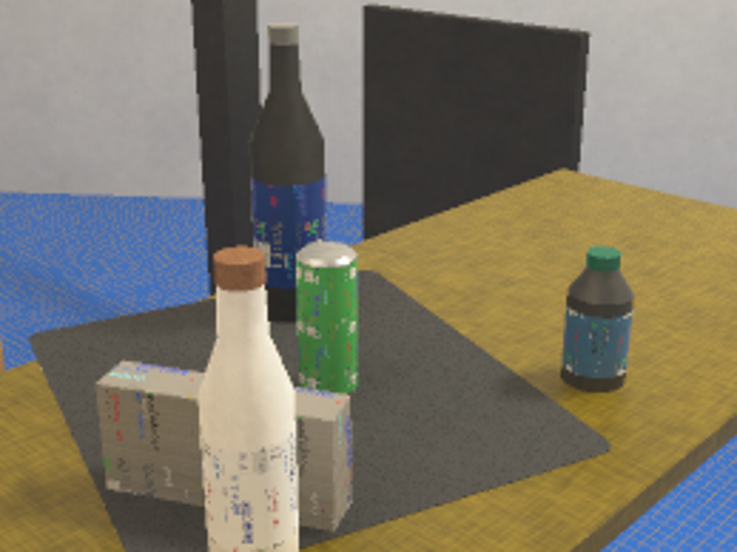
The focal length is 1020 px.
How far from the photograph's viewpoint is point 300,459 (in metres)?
0.717

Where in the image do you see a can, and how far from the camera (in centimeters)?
[328, 317], 87.7 centimeters

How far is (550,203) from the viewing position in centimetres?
143.6

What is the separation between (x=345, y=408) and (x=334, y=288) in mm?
167

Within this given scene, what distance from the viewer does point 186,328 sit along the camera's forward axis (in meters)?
1.051

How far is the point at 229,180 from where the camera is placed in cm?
266.5

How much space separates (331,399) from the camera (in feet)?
2.377

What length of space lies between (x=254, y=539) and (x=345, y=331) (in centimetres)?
27.6

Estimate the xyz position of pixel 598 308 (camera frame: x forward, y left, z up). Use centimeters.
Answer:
(89.4, -20.3, -2.9)

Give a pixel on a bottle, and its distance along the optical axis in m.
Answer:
(285, 174), 1.000 m

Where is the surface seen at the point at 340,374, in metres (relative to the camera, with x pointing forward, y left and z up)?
(0.900, 0.025, -0.087)

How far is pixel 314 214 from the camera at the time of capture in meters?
1.029

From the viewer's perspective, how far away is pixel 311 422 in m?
0.703

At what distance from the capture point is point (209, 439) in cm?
62.7

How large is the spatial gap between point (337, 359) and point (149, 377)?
193 millimetres

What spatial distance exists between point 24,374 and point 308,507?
371mm
